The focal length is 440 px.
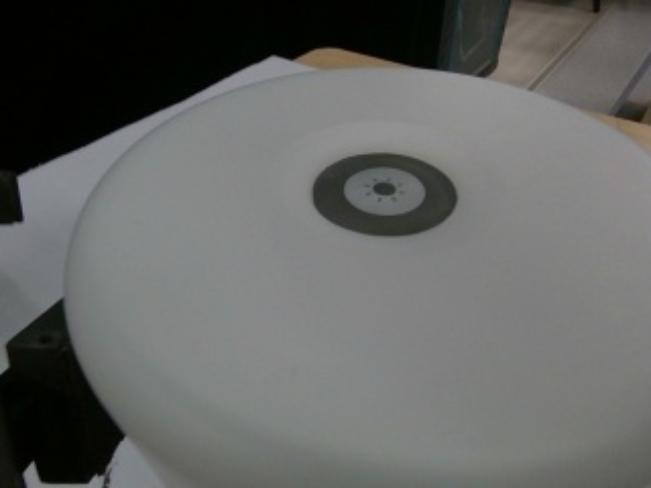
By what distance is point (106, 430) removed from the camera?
0.254 feet

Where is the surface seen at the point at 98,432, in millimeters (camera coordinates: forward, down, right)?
(76, 32, -39)

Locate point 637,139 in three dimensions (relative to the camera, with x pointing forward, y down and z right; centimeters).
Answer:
(35.0, -8.4, 25.0)

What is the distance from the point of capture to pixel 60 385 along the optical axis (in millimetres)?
70

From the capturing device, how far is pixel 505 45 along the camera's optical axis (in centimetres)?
223.0

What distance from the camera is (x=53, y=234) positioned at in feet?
0.902

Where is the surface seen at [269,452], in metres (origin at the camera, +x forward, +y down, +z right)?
(0.050, 0.024, -0.006)

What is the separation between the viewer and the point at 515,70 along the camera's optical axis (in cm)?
200.8

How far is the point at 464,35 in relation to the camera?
4.896 feet

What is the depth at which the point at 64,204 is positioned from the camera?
0.297m

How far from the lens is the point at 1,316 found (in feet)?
0.752

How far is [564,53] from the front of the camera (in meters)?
2.132
